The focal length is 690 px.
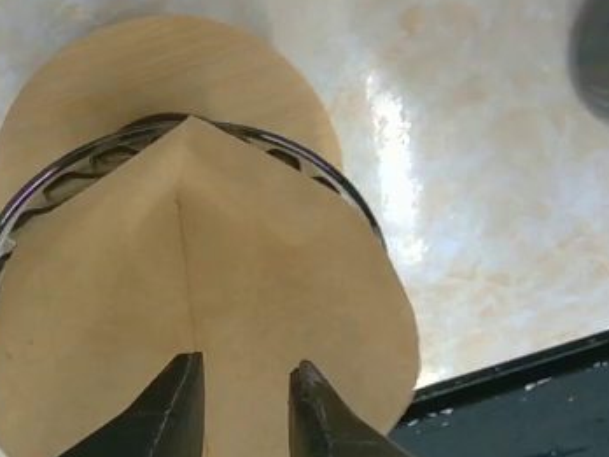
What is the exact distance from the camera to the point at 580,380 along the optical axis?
17.38 inches

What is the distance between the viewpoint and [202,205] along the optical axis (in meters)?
0.134

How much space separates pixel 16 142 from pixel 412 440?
309 millimetres

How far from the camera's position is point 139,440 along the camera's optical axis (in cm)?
9.2

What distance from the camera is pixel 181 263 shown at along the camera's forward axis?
5.46 inches

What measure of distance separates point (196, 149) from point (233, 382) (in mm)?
56

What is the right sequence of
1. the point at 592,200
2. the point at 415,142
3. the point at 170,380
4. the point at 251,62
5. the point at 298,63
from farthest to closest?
the point at 592,200 > the point at 415,142 > the point at 298,63 > the point at 251,62 > the point at 170,380

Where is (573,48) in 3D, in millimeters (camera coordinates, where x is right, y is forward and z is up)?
(136, 370, 91)

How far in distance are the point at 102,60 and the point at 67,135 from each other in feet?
0.086

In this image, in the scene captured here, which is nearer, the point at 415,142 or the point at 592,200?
the point at 415,142

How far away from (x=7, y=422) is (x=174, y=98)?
0.385ft

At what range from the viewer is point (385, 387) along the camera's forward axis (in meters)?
0.150

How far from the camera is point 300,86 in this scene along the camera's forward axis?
0.232 metres

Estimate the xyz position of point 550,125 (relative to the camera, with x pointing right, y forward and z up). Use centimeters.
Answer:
(12.9, 38.2, 5.4)

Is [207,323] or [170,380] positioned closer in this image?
[170,380]

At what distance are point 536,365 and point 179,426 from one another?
0.376 m

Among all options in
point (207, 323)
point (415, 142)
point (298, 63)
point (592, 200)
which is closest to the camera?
point (207, 323)

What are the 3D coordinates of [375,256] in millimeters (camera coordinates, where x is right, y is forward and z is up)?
(14, 143, -6)

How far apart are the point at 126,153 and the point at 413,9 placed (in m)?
0.235

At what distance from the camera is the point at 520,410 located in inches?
17.21

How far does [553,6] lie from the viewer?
0.361 metres

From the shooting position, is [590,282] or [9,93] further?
[590,282]

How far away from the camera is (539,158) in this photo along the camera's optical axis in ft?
1.267
